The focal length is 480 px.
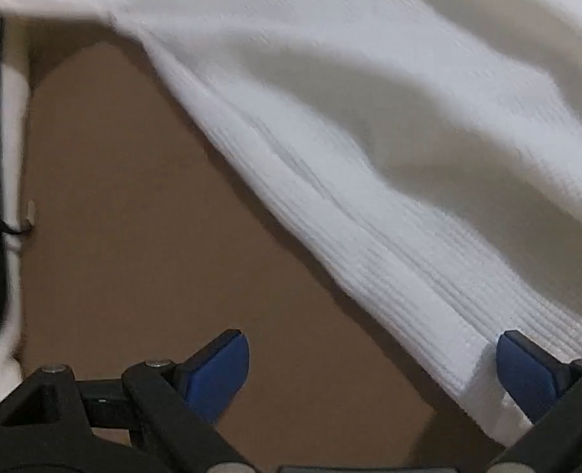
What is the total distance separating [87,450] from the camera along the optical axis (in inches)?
2.60

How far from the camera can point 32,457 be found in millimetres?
63

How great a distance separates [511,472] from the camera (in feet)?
0.19

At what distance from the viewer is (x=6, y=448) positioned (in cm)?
6.5

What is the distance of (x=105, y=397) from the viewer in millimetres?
96

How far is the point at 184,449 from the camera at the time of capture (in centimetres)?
7.1

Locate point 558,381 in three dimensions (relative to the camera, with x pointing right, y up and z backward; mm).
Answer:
(65, -36, -100)

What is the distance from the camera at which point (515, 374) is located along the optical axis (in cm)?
12.4

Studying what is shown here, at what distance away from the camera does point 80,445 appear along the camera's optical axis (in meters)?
0.07

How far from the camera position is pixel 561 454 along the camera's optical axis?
0.06m
